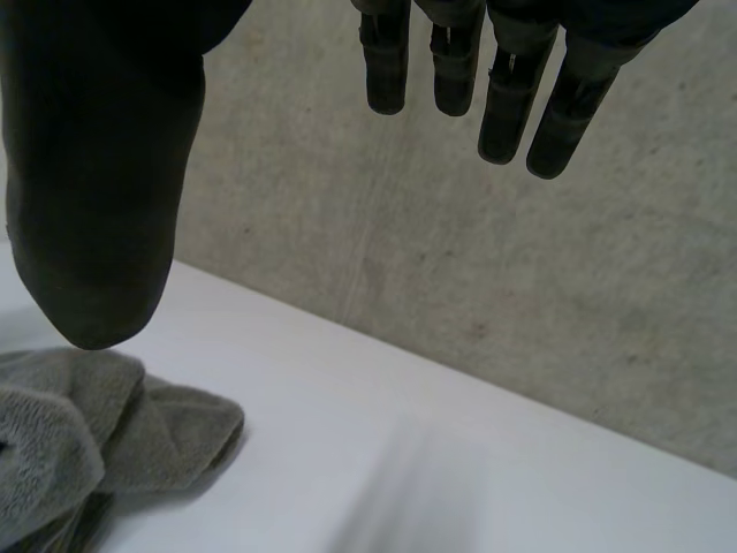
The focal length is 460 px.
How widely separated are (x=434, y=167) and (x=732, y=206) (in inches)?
14.18

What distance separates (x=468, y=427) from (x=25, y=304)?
596mm

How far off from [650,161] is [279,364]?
1.755 feet

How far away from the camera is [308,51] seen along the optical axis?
680mm

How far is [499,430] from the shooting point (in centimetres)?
57.5

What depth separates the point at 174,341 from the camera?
1.993 ft

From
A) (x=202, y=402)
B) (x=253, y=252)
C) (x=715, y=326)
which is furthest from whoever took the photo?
(x=253, y=252)

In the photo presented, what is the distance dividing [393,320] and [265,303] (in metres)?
0.216

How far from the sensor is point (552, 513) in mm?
468

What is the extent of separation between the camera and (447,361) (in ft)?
2.274

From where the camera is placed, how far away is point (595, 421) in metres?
0.631

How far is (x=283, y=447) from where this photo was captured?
48.8 cm

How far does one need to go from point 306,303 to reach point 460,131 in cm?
36.3

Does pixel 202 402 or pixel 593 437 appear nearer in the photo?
pixel 202 402

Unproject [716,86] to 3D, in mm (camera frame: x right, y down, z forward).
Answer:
(401, -211, 511)

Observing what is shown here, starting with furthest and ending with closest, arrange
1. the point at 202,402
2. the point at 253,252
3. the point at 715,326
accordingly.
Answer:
the point at 253,252 > the point at 715,326 > the point at 202,402

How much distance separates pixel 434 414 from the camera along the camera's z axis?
0.581 meters

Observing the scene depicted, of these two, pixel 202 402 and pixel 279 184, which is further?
pixel 279 184

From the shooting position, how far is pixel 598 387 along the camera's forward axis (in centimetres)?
62.1

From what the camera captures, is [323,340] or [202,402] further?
[323,340]

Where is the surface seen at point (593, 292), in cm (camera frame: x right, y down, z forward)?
(30.5, 2.6, 60.1)

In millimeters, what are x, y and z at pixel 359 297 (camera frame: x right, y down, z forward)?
(-7, 40, 727)

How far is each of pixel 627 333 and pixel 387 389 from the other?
32.5 centimetres
